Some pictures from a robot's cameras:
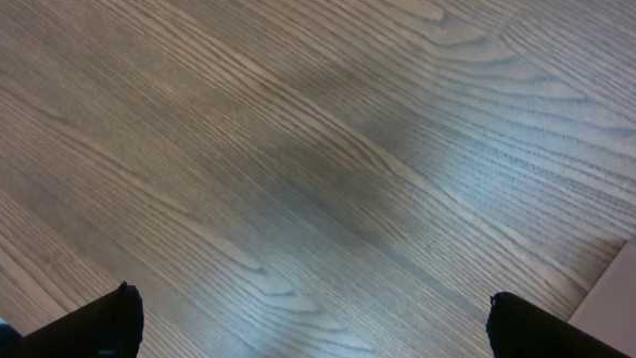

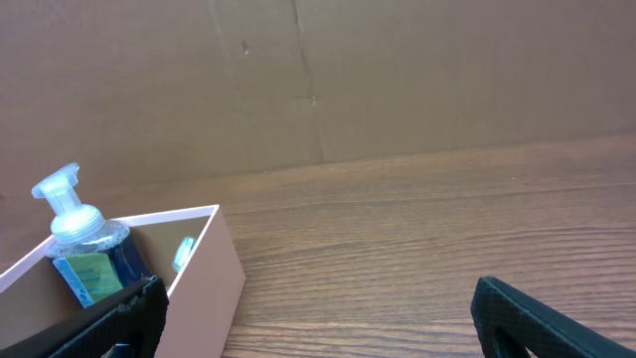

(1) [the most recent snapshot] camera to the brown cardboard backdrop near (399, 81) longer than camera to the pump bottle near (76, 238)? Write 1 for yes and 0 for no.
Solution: 1
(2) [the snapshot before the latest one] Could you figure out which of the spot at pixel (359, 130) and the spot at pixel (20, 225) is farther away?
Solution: the spot at pixel (20, 225)
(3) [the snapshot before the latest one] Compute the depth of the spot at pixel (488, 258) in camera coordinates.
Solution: around 304 millimetres
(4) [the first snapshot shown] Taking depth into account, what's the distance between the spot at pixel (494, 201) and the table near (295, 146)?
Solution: around 181 millimetres
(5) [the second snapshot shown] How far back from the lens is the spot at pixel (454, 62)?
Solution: around 534 millimetres
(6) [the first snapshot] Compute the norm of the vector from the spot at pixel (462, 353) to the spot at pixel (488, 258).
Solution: around 94 millimetres
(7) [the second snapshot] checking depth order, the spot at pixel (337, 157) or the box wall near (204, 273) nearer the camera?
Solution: the box wall near (204, 273)
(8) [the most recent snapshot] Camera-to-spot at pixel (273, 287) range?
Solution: around 362 millimetres
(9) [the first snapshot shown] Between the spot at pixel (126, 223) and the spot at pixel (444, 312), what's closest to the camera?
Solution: the spot at pixel (444, 312)
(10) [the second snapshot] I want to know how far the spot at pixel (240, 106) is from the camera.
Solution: around 613 millimetres
